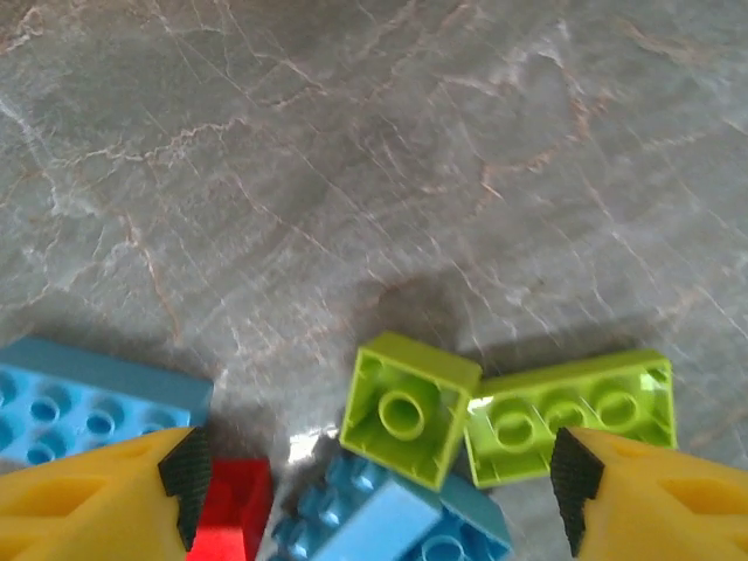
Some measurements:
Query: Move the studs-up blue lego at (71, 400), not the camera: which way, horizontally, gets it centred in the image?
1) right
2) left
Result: 1)
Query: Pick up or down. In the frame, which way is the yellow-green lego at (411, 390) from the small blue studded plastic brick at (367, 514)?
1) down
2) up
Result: 2)
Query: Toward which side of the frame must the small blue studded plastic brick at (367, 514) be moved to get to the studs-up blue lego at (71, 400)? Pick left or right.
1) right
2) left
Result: 2)
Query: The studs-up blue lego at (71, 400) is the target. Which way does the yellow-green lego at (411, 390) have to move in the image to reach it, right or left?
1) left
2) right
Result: 1)
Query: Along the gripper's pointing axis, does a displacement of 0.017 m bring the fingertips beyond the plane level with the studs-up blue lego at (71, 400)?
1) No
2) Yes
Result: 1)
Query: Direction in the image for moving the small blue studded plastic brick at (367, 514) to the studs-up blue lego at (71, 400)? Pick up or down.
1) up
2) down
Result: 1)
